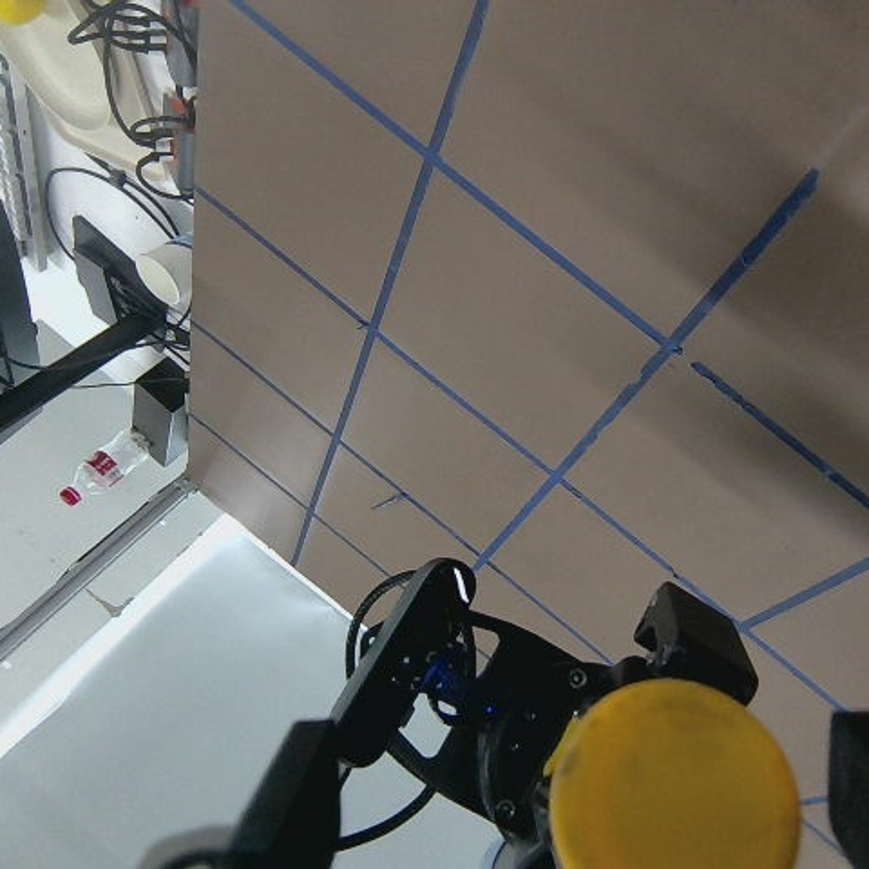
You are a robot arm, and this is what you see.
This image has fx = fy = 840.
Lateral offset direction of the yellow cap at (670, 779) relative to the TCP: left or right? right
